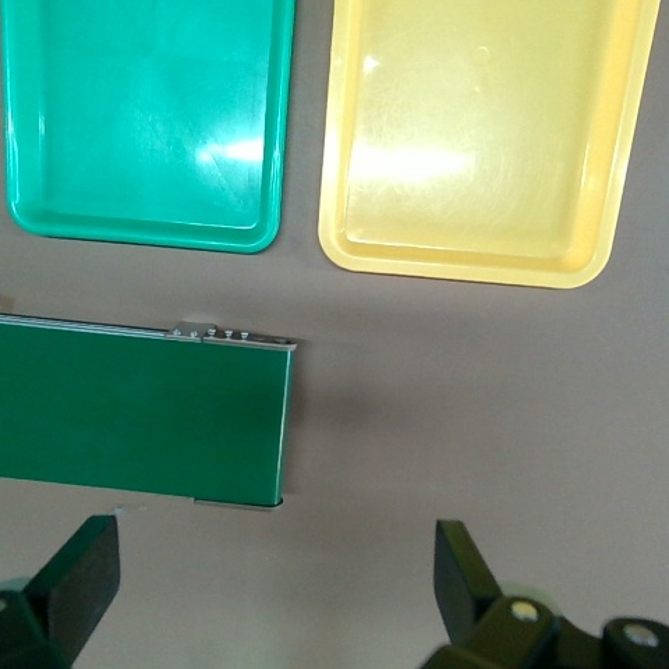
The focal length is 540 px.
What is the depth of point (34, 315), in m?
0.54
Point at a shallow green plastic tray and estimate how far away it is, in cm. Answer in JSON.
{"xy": [144, 105], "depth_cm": 49.4}
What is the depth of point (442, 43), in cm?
47.3
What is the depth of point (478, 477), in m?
0.56
